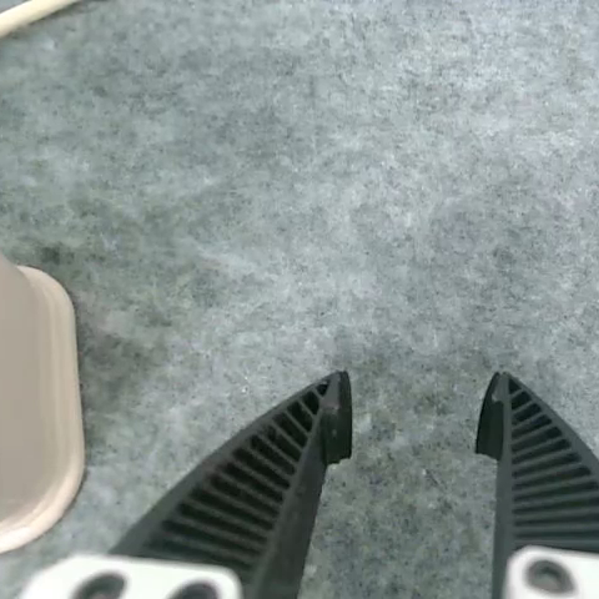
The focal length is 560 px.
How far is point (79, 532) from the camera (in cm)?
13.5
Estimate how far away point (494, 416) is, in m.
0.119
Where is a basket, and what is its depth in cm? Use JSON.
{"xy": [33, 399], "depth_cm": 13.2}
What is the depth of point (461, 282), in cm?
17.2
